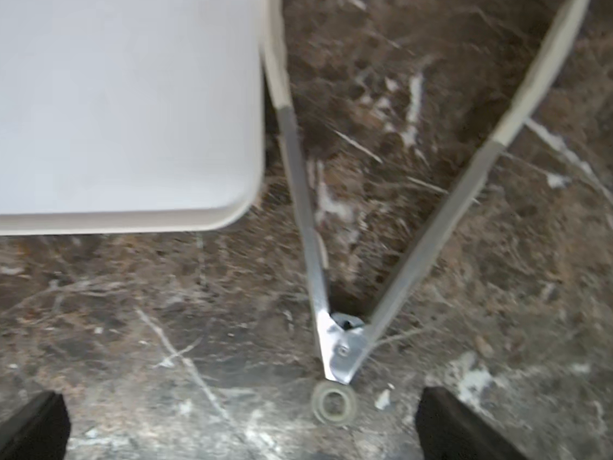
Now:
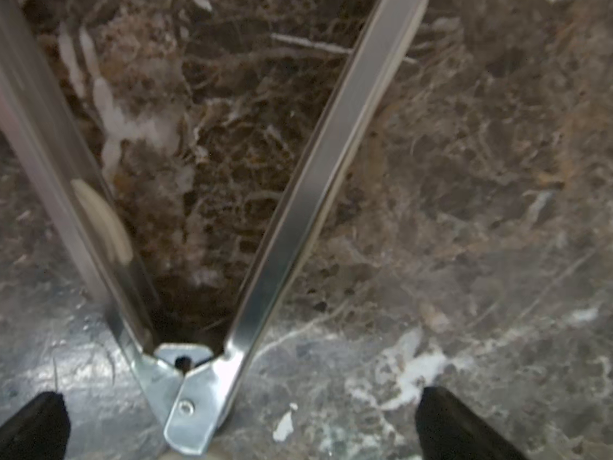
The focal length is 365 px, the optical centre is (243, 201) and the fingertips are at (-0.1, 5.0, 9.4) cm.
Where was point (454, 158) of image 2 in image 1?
[498, 254]
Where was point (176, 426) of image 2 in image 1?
[334, 361]
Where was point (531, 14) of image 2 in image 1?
[540, 191]
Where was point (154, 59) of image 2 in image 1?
[349, 178]
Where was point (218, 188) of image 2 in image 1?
[368, 244]
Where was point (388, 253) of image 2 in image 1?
[458, 300]
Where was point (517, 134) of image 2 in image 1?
[534, 248]
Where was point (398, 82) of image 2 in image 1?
[470, 210]
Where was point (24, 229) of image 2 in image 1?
[267, 244]
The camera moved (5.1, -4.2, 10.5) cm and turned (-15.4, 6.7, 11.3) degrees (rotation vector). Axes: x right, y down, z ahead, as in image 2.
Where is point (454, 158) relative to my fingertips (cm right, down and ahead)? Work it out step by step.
Same point in image 1: (498, 254)
Lens distortion: small, but non-square pixels can throw off triangulation
Estimated depth ≈ 10.4 cm
Right of the camera = (x - centre x) × depth / focal length = (454 - 243) × 10.4 / 365 = 6.0 cm
Down from the camera = (y - centre y) × depth / focal length = (158 - 201) × 10.4 / 365 = -1.2 cm
Offset = (right, down, depth) - fingertips = (6.0, -1.2, 10.4) - (-0.1, 5.0, 9.4) = (6.1, -6.2, 1.0) cm
Would closing now pinch that exact spot? no
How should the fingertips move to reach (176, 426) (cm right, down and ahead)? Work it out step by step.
Same point in image 1: (334, 361)
Lens distortion: small
Corrected for the turn = (334, 361) rotated by (15.4, -6.7, -11.3) degrees = (303, 238)
Parallax in y = 238 - 426 = -188 px
Pixels from centre = 238 - 201 = 37 px
Depth = (focal length × move down - pixels from centre × move ahead) / parallax = (365 × (-4.2) - 37 × 10.5) / (-188) = (-1533 - 388.5) / (-188) = -1921.5 / (-188) = 10.2 cm
Right of the camera ≈ -1.9 cm
Down from the camera ≈ 5.9 cm
Offset = (right, down, depth) - fingertips = (-1.9, 5.9, 10.2) - (-0.1, 5.0, 9.4) = (-1.8, 0.9, 0.8) cm
Would closing now pinch that exact spot? maybe
